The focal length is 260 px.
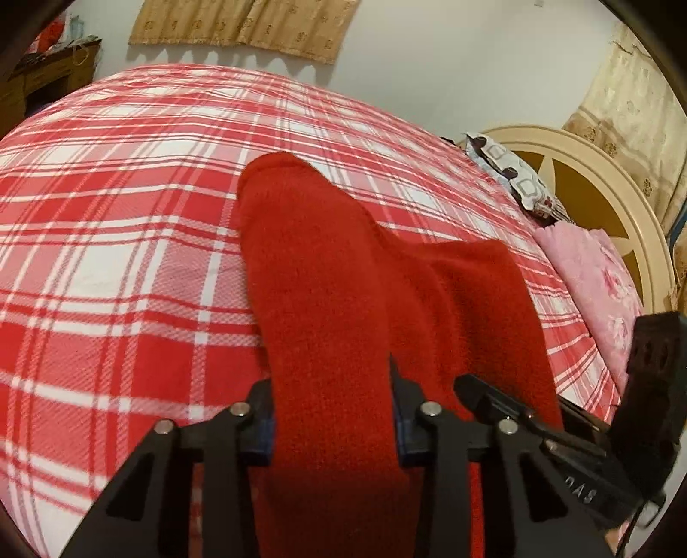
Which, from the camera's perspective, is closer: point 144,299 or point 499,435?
point 499,435

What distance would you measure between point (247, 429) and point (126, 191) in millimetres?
217

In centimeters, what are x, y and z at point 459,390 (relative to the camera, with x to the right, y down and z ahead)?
(7.3, 5.8, 13.6)

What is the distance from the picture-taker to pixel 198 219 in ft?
0.56

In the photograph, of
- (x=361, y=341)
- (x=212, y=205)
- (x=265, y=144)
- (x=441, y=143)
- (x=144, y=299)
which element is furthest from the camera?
(x=441, y=143)

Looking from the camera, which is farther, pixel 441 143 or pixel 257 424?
pixel 441 143

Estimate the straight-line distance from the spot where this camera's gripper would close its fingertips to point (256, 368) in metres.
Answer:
0.04

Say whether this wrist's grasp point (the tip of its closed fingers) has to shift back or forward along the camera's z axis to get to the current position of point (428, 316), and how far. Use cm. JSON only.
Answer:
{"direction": "forward", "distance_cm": 2.1}

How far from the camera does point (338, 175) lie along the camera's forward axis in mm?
297

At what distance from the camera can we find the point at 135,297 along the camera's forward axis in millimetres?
117

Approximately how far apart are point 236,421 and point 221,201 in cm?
17.5

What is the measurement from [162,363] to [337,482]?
0.10m

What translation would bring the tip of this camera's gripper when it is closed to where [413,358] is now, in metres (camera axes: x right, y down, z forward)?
(0.042, 0.001, 0.004)

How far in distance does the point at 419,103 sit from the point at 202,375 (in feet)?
7.30

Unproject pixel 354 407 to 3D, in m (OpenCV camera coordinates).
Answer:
(0.006, 0.037, 0.079)

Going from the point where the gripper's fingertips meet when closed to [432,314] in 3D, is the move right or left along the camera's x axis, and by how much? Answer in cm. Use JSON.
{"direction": "right", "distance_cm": 5.9}

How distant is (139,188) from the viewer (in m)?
0.17

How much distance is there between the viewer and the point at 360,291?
0.353 feet

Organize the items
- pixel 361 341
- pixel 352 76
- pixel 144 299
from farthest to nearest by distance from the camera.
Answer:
1. pixel 352 76
2. pixel 144 299
3. pixel 361 341

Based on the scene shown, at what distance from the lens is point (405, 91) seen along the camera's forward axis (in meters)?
1.49

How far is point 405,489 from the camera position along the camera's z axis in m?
0.07

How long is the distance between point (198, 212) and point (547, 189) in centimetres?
117.7

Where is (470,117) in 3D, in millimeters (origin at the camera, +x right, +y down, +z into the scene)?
(934, -1214, 1338)

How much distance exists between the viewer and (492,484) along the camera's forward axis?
0.169 ft

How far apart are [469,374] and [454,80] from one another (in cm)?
229.1

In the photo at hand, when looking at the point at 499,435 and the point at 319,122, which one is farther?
the point at 319,122

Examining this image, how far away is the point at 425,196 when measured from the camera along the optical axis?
369mm
